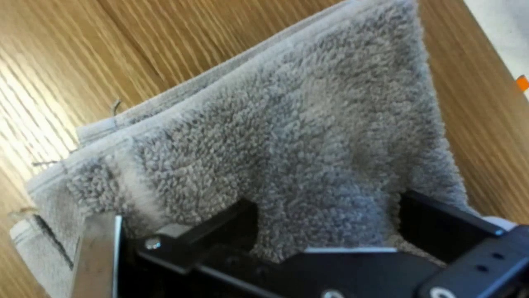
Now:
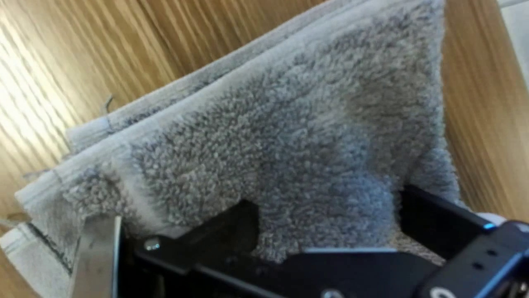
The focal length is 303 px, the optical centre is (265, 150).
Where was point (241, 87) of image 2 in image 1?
moved
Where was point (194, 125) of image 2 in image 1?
moved
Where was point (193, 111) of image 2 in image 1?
moved
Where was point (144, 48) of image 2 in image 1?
out of view
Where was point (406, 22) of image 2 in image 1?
moved
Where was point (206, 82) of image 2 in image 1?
moved
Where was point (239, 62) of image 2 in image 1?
moved
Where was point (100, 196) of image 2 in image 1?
moved
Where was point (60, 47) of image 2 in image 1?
out of view
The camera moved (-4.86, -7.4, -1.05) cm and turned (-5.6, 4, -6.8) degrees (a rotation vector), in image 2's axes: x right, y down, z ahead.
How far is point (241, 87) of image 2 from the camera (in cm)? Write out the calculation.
Same point in image 1: it moved, so can't triangulate
Depth ≈ 11.8 cm
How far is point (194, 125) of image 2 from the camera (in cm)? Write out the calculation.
Same point in image 1: it moved, so can't triangulate
Depth ≈ 11.8 cm
